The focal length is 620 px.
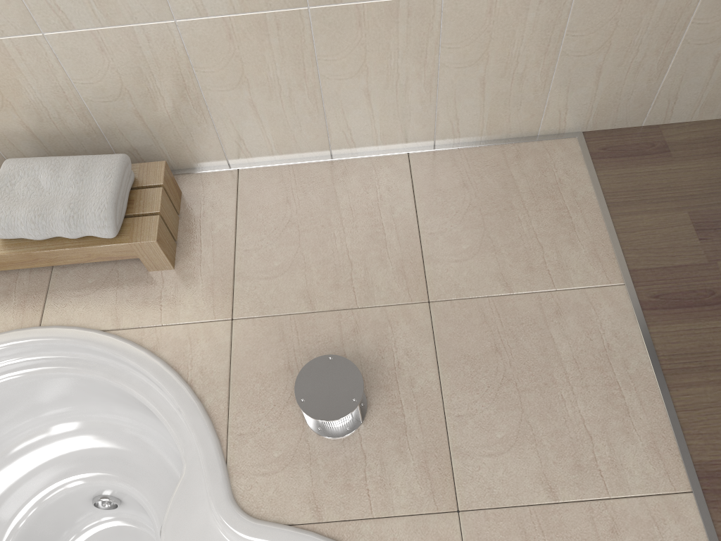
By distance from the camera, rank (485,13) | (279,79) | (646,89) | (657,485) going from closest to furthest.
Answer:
(657,485), (485,13), (279,79), (646,89)

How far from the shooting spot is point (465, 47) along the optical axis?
5.02ft

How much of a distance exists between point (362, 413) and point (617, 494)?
1.86ft

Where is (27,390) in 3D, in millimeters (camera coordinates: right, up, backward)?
(-888, -321, -1667)

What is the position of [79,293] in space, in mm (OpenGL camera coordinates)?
(-741, -60, -1649)

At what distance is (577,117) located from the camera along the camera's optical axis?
1766mm

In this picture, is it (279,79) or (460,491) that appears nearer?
(460,491)

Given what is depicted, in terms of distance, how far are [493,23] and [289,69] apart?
51 cm

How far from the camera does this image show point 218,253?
1.69 m

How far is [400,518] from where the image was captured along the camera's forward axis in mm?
1317

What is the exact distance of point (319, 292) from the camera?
5.26ft

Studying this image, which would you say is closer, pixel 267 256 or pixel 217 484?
pixel 217 484

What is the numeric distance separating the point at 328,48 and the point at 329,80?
0.33 ft

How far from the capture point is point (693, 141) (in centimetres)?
178

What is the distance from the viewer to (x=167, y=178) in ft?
5.50

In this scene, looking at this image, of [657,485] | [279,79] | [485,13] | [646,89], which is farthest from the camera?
[646,89]

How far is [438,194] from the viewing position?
1.74 meters

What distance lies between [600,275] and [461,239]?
1.18 feet

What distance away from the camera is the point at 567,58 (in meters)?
1.58

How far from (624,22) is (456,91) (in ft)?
1.40

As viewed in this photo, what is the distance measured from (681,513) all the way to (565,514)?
0.23 metres

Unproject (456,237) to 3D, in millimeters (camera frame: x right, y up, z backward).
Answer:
(256, 89, -1664)

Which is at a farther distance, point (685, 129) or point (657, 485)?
point (685, 129)
